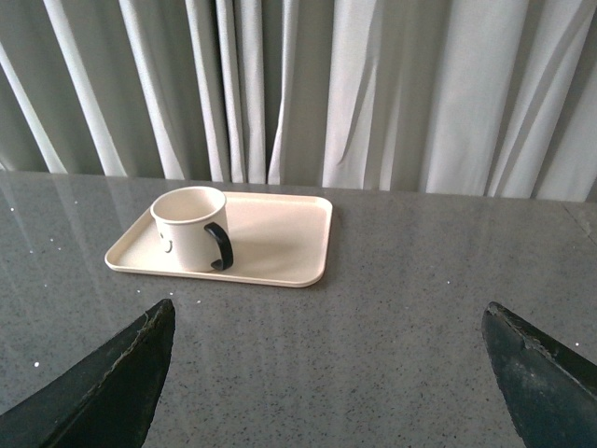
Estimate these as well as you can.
For this image, determine the depth of the spot at (x=409, y=389). Answer in centimeters.
About 34.9 centimetres
For this image, determine the depth of the spot at (x=331, y=87). Answer in centimeters.
About 59.5 centimetres
For this image, determine the depth of the spot at (x=18, y=105). Answer in centimeters.
About 75.0 centimetres
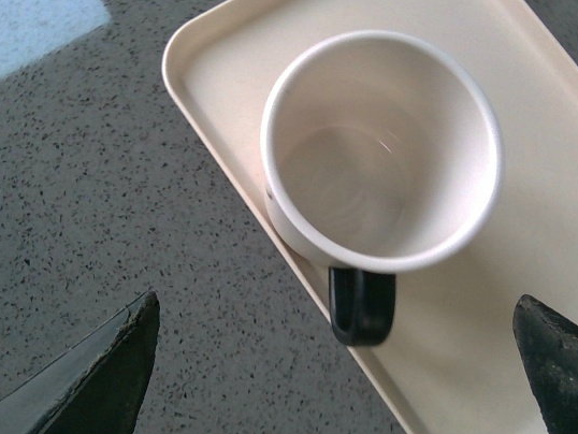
For this image, determine the depth of the spot at (x=321, y=203). Answer in centimeters.
About 24.6 centimetres
For this image, determine the depth of the spot at (x=542, y=319). Answer in centimeters.
About 8.8 centimetres
For this image, determine the depth of the spot at (x=427, y=77). Answer in centimeters.
About 18.2 centimetres
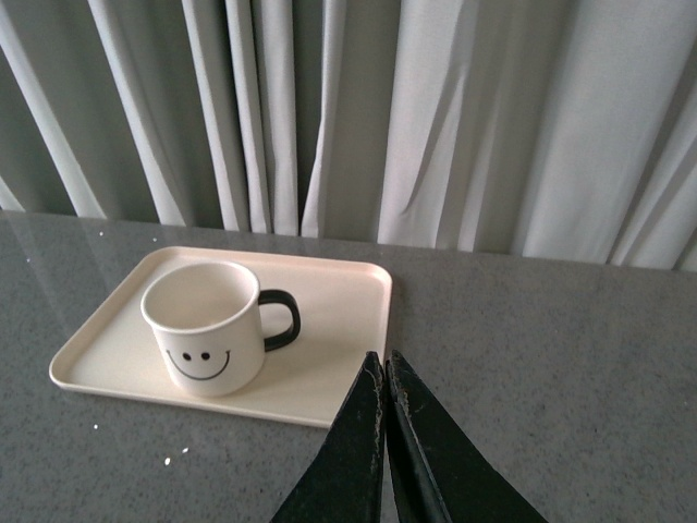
For this image, determine the depth of the spot at (x=65, y=388). Answer in centimeters.
About 38.1 centimetres
For this image, determine the depth of the spot at (x=474, y=408). Answer in centimeters.
About 37.4 centimetres
For this image, determine the depth of the spot at (x=517, y=437). Answer in centimeters.
About 35.0 centimetres
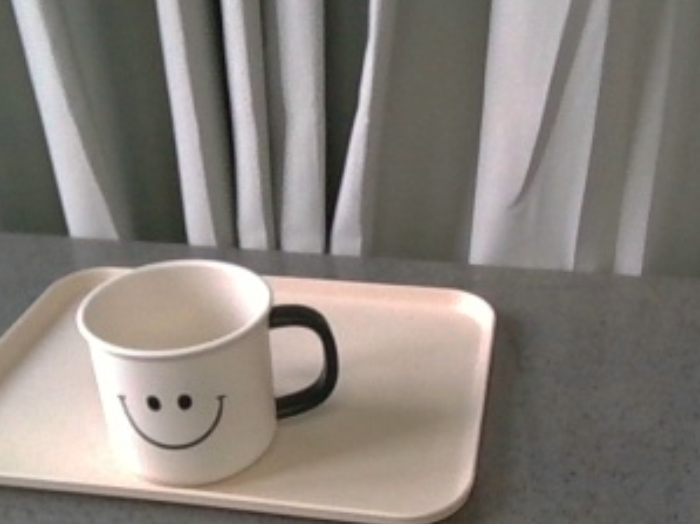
For this image, determine the depth of the spot at (x=403, y=295). Answer in centimeters.
About 64.2 centimetres
For this image, determine the depth of the spot at (x=626, y=71). Answer in centimeters.
About 59.3 centimetres
For this image, determine the depth of the spot at (x=511, y=129). Answer in centimeters.
About 62.8 centimetres
